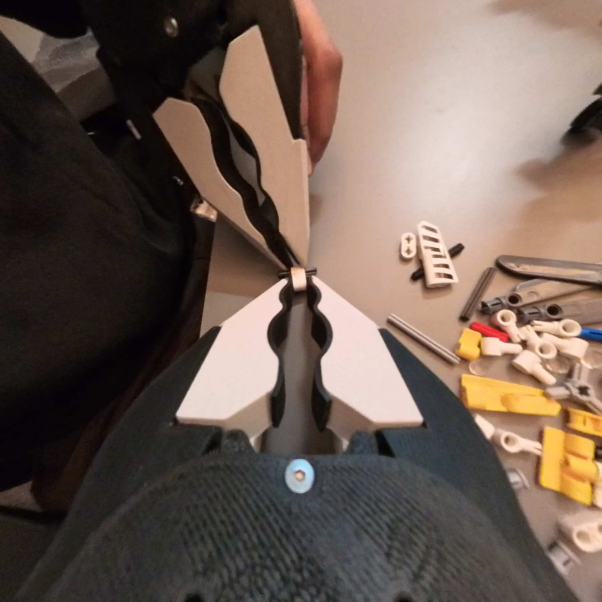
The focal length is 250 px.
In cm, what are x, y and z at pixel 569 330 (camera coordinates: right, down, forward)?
(12.3, 1.3, 11.6)

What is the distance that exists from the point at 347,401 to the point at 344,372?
1.0 centimetres

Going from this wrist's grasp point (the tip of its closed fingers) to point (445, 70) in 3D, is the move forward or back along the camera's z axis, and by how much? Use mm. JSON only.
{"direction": "forward", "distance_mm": 21}

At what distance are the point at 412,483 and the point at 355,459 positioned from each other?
0.011m

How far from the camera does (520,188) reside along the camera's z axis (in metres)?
0.142

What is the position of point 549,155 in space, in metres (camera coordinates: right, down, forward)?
(0.140, -0.082, 0.142)

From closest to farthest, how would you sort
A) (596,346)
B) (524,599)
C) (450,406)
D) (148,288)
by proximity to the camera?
(524,599) < (450,406) < (596,346) < (148,288)

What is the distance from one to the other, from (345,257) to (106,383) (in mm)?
223

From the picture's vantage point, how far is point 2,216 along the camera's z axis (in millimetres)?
157

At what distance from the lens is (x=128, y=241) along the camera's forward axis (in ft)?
0.684

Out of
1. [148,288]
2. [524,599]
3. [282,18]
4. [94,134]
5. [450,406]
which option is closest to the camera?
[524,599]

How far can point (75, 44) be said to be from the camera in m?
1.706

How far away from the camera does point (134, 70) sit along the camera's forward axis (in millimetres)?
115

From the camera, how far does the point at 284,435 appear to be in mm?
138

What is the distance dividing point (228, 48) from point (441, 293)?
14.9 centimetres

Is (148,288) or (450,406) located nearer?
(450,406)

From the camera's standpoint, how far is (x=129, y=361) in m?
0.221

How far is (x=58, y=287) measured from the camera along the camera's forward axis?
172 millimetres

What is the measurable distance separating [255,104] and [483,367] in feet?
0.527

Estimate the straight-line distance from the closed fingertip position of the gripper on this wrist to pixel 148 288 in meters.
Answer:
0.144

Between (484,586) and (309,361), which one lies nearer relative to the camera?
(484,586)

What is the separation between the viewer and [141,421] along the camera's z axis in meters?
0.063

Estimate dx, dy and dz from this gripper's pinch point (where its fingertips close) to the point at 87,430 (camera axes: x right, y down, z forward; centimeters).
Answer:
(-19.4, 13.2, 7.7)

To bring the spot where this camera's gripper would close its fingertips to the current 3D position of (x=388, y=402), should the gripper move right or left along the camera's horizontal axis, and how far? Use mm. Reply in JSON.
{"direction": "right", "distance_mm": 24}

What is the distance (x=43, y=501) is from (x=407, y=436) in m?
0.349

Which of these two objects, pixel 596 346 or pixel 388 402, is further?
pixel 596 346

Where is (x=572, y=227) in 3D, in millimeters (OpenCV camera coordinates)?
(140, -38, 130)
